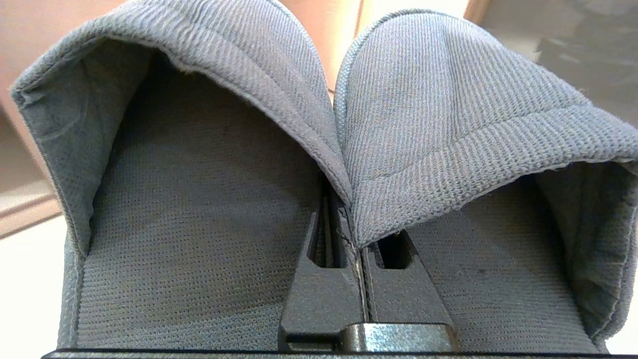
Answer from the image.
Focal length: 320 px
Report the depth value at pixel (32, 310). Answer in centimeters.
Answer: About 69.4 centimeters.
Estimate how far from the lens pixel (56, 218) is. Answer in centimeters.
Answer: Around 88.0 centimeters.
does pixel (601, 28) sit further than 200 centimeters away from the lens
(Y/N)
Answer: N
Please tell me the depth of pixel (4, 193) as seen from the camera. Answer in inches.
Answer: 32.5 inches.
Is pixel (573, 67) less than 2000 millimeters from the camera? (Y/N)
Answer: Y
